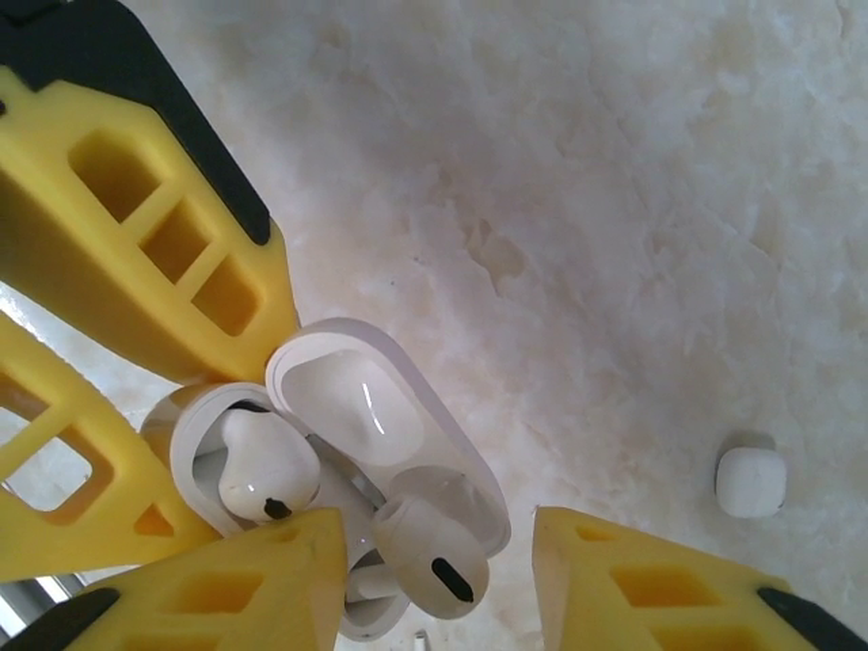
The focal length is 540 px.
<question>Could you tell me the width of the earbud near (438, 562) in cm?</question>
<answer>About 1.4 centimetres.</answer>
<question>How much does the earbud near (438, 562) measure along its longest side in cm?</question>
<answer>About 2.2 centimetres.</answer>
<question>Need depth of the earbud near (438, 562) from the camera. Give it in cm.</question>
<answer>About 8.8 centimetres.</answer>
<question>Find the distance between the charging case and the camera. Give it in cm.</question>
<answer>About 8.6 centimetres.</answer>
